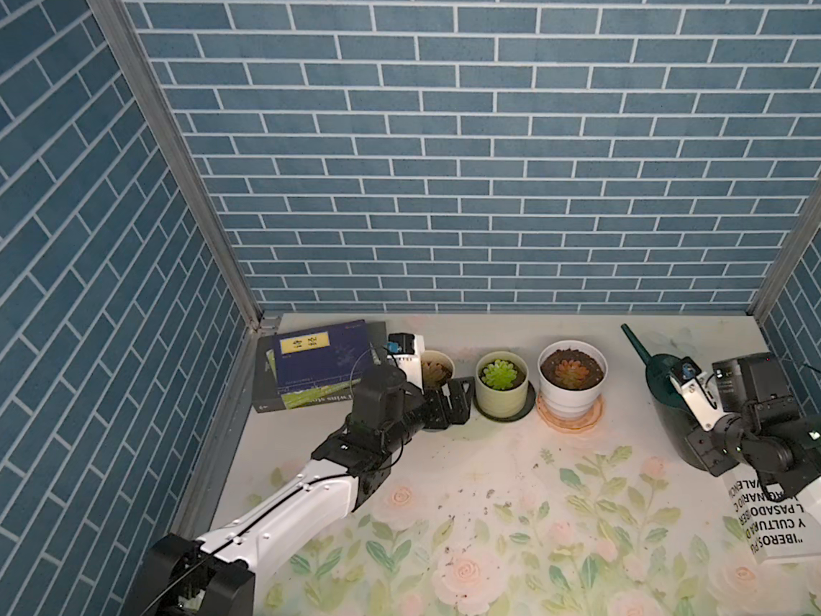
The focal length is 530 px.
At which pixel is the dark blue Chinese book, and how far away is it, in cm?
(309, 358), 105.0 cm
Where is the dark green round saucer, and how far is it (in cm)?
(530, 404), 106.1 cm
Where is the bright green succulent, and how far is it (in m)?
(500, 373), 1.007 m
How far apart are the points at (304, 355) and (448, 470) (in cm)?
36.8
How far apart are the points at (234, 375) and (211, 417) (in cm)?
12.2
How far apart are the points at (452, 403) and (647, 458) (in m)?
0.441
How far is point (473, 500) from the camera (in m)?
0.946
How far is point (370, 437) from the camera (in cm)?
65.9
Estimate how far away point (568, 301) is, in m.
1.258
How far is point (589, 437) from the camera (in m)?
1.035
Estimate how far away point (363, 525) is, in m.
0.913
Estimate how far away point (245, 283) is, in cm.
118.9
